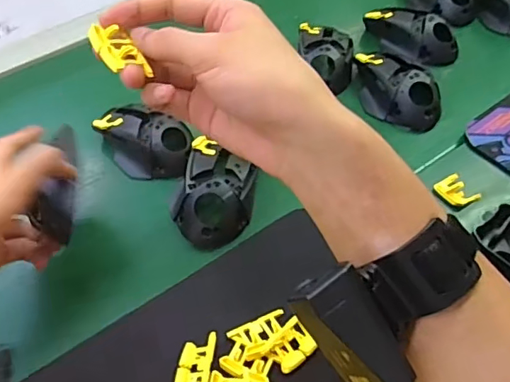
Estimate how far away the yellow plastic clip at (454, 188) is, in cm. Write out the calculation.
Opposite edges: (432, 188), (481, 196)
Physical span ≈ 4.2 cm
Span in pixels = √((481 - 432)² + (196 - 188)²) = 50 px
Focal length ≈ 510 px
Depth = focal length × physical span / span in pixels = 510 × 4.2 / 50 = 42.8 cm
